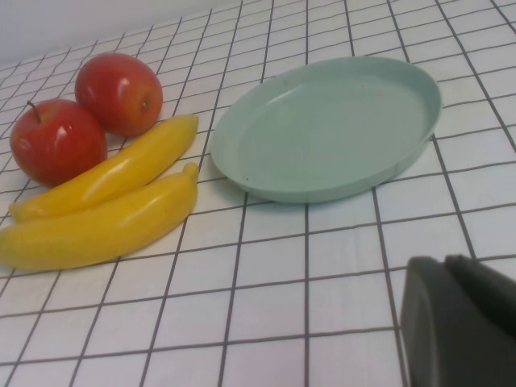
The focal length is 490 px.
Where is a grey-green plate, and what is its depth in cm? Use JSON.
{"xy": [326, 129], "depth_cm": 40.9}
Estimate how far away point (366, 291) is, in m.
0.287
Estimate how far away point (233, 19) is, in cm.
66.2
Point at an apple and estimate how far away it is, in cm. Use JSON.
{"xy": [117, 86], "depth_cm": 45.6}
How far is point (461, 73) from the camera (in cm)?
41.5
